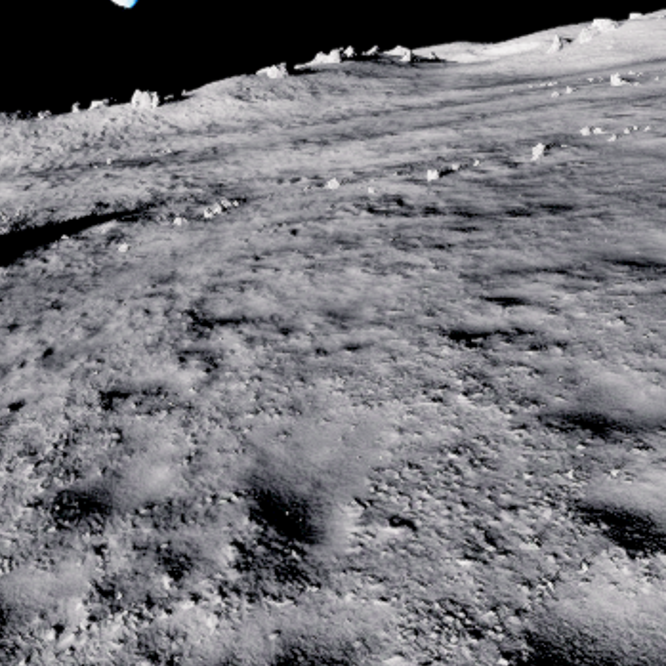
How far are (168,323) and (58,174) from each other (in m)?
44.1

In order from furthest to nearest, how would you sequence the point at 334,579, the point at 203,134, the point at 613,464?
the point at 203,134 > the point at 613,464 > the point at 334,579

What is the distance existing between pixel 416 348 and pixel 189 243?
1117 cm

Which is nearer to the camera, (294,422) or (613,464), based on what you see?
(613,464)

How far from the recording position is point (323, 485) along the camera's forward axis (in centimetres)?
498

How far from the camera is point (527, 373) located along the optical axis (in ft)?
19.1

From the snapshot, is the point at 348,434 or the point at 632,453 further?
the point at 348,434

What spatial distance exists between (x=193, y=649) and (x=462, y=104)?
47.4 meters

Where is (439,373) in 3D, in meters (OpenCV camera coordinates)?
(1.09, 0.36, 6.23)

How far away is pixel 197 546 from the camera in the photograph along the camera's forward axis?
4.69 m

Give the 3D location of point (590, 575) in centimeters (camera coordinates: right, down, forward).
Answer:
(146, 132, 361)

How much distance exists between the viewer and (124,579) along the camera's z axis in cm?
457

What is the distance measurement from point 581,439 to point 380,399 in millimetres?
1932

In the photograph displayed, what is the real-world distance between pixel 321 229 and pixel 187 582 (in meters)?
10.7

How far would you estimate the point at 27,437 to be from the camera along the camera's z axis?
277 inches

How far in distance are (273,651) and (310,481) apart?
4.84 feet

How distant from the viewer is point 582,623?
336 centimetres

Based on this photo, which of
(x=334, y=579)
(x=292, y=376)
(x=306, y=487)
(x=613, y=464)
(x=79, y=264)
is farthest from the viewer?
(x=79, y=264)

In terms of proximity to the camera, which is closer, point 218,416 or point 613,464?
point 613,464

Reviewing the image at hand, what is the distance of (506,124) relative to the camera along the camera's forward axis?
2799cm

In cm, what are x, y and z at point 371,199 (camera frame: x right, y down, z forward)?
(109, -380, 1670)

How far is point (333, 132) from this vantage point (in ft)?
137

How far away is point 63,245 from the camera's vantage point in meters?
20.8
